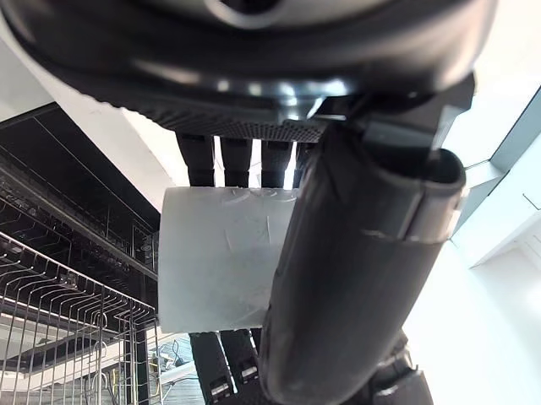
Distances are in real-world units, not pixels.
- Estimate the distance that separates the spot at pixel (x=279, y=202) and the spot at pixel (x=364, y=342).
- 0.061 m
- From this vantage point, how far off is the spot at pixel (x=46, y=314)?
- 0.495 m
- What's the distance from my viewpoint to the spot at pixel (x=279, y=202)?
- 0.106 m
- Is the spot at pixel (x=144, y=119) or the spot at pixel (x=364, y=342) the nearer one?
- the spot at pixel (x=364, y=342)
